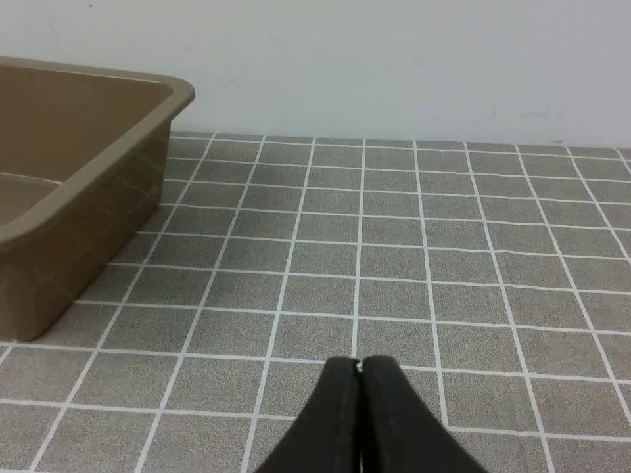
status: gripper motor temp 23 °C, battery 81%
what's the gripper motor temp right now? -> The gripper motor is at 23 °C.
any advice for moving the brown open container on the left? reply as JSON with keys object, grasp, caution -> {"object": "brown open container", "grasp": "pinch the rim from above with one finger on each side of the wall", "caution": "it is only partly in view, so re-aim the camera before gripping"}
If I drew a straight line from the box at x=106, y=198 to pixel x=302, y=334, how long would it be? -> 13.9 cm
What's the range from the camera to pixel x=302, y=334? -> 34.8 cm
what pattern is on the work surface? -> It has a grid of pale lines over a speckled grey background.
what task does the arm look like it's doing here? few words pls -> Possibly pick-and-place, nothing held yet
